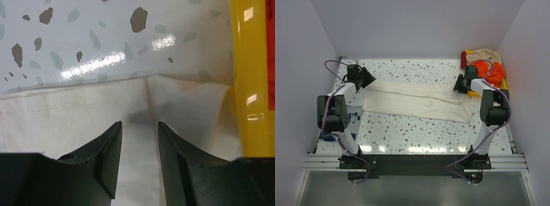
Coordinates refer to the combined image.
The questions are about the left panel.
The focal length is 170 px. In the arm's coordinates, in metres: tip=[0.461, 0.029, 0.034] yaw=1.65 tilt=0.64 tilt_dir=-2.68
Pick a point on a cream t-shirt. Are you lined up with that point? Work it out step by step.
Cream t-shirt: pixel (65, 116)
Where the gripper would land if lowered vertically: (144, 119)
Offset right in the image: about -0.094 m
Offset up in the image: about -0.007 m
Image right, in the arm's axes = (cos(yaw), sin(yaw)) = (cos(1.65), sin(1.65)) = (-0.079, 0.997)
Image up, in the arm's axes = (-sin(yaw), cos(yaw)) = (-0.997, -0.079)
Move = offset right * image right + offset up * image up = -0.094 * (-0.079, 0.997) + (-0.007) * (-0.997, -0.079) = (0.014, -0.093) m
Goal = tip + move = (0.461, 0.029) + (0.014, -0.093) = (0.475, -0.064) m
Length of the move = sqrt(0.014^2 + (-0.093)^2) = 0.094 m
Lined up (within 0.02 m)? 0.094 >= 0.02, so no
